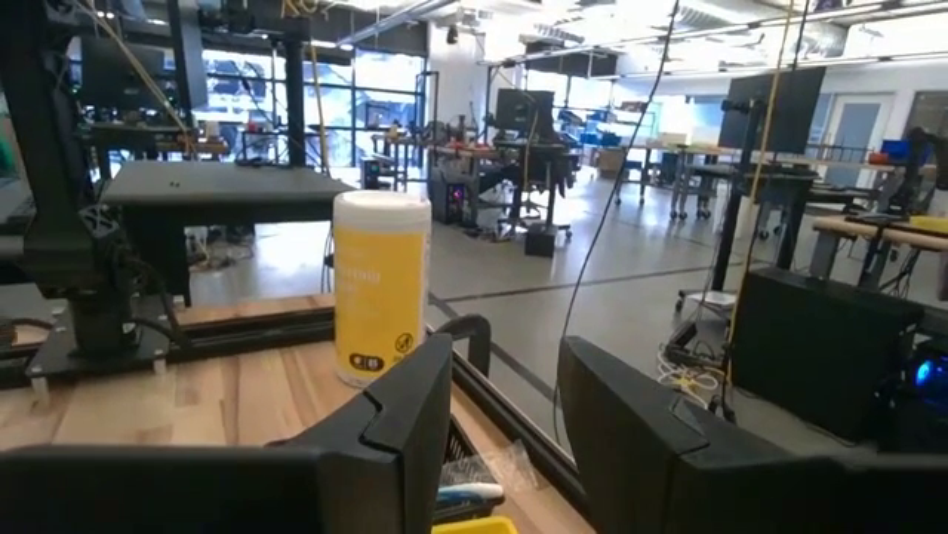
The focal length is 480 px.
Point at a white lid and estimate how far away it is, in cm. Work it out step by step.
Pixel: (374, 209)
Edge pixels: (334, 210), (430, 210)
Apparent span = 430 - 334 = 96 px
Physical span ~ 10.1 cm
Depth = focal length * physical span / apparent span = 480 * 10.1 / 96 = 50.5 cm
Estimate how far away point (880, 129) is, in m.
4.85
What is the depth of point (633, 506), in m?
0.07
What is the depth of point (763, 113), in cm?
245.8
